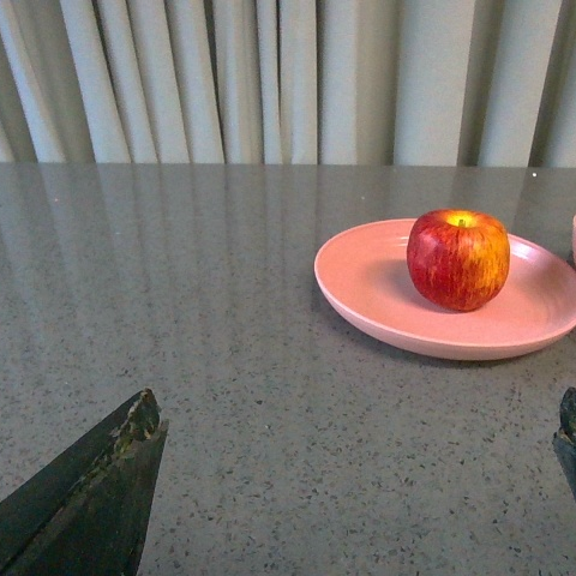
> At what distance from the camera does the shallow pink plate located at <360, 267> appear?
About 15.6 inches.
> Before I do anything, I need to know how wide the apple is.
About 2.7 inches.
